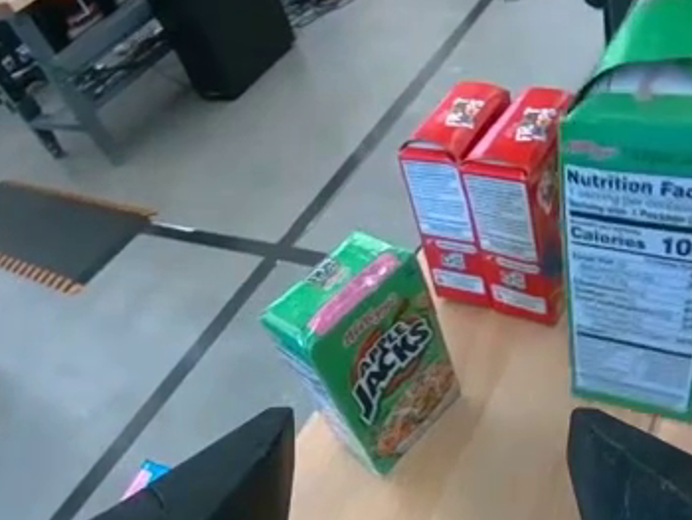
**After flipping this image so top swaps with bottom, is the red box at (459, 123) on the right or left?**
right

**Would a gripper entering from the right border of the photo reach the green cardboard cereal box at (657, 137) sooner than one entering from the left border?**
yes

